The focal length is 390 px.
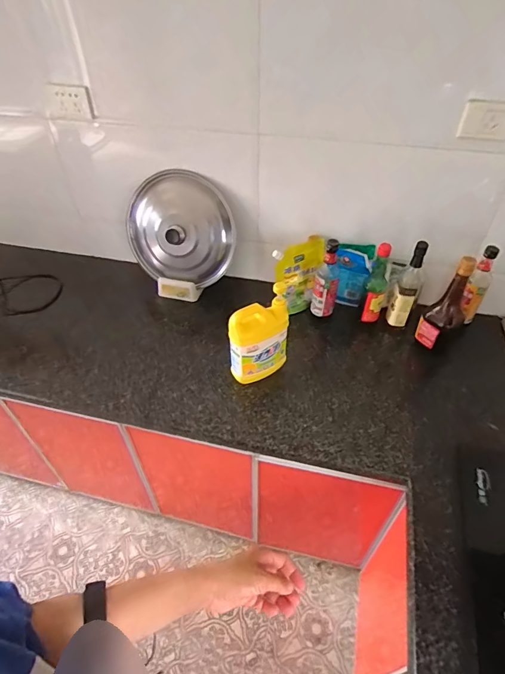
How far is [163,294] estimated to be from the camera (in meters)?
1.203

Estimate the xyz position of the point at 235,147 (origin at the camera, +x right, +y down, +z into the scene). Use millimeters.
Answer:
(-46, -507, 1056)

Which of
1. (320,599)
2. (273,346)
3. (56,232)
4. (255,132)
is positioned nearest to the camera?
(273,346)

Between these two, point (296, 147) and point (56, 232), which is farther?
point (56, 232)

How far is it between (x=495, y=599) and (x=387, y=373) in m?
0.487

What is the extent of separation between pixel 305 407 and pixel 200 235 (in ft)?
1.917

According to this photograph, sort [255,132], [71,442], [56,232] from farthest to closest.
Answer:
[71,442]
[56,232]
[255,132]

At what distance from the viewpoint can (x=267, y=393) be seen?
3.125 ft

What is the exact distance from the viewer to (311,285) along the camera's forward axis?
1.130 m

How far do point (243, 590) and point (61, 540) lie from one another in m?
1.220

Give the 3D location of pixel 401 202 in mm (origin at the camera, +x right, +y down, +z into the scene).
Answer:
(406, -366, 1076)

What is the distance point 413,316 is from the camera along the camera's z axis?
1087 millimetres

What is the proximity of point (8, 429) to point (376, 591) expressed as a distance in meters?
1.440

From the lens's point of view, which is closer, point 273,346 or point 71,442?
point 273,346

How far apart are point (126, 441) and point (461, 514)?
1.222 meters

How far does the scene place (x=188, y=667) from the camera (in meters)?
1.142

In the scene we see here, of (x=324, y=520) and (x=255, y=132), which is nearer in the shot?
(x=255, y=132)

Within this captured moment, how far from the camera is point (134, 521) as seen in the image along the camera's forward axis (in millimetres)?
1432

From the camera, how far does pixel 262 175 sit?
1092 mm

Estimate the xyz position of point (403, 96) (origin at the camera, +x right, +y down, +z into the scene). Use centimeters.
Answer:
(43.0, -68.6, 112.7)

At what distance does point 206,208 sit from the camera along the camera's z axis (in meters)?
1.164

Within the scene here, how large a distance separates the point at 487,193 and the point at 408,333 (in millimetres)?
390

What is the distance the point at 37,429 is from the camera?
5.091ft
